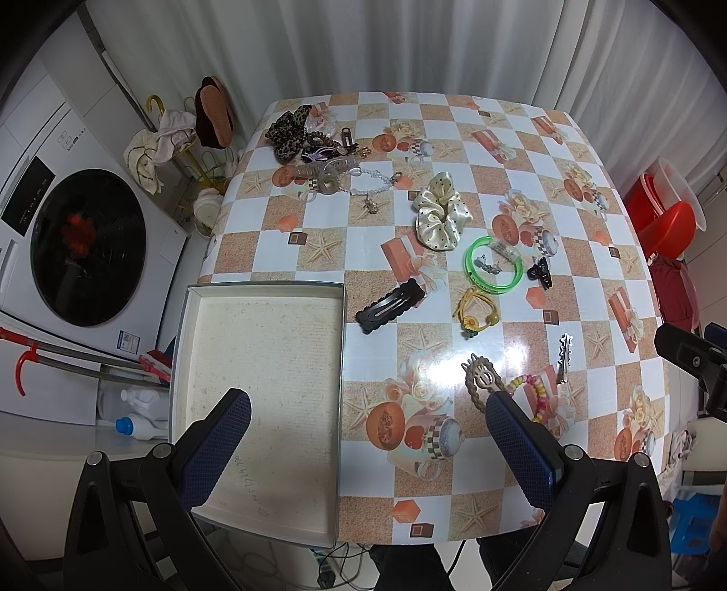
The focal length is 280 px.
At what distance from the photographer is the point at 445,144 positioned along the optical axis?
0.410 metres

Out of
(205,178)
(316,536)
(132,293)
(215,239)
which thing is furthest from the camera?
(205,178)

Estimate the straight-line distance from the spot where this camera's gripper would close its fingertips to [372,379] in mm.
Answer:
174

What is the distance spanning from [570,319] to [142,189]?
49.31 inches

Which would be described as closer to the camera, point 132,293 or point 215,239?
point 215,239

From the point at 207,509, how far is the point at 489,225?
52.8cm

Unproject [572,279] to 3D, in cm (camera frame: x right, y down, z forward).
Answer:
(29.0, -4.4, 31.7)

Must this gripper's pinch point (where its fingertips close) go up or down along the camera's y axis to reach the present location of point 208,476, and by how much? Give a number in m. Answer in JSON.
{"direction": "down", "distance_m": 0.020}

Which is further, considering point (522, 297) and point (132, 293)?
point (132, 293)

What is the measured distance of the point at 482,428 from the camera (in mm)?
273

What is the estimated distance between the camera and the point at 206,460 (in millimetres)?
71

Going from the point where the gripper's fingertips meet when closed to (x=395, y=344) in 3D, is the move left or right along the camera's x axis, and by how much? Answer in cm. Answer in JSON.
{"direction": "right", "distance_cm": 3.3}

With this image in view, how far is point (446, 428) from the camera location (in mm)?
277

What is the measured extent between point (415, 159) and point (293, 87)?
63.5 centimetres

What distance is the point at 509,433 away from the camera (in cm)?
8.5

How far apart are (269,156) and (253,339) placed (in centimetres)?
33.0

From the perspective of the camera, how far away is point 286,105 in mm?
485

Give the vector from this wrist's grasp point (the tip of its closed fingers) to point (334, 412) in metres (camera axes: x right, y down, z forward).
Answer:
(-0.034, 0.075, 0.156)

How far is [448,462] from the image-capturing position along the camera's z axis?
10.40 inches

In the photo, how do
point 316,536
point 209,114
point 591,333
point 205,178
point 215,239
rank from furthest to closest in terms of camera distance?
point 205,178 → point 209,114 → point 215,239 → point 591,333 → point 316,536

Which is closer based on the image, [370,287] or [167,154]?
[370,287]

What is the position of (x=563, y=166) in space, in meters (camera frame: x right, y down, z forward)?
(0.377, -0.276, 0.386)

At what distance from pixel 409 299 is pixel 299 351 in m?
0.139

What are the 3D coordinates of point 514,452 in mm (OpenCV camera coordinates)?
(52, 50, 80)

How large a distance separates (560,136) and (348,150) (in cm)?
46.7

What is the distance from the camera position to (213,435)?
0.255 ft

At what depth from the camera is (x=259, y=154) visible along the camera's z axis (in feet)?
1.402
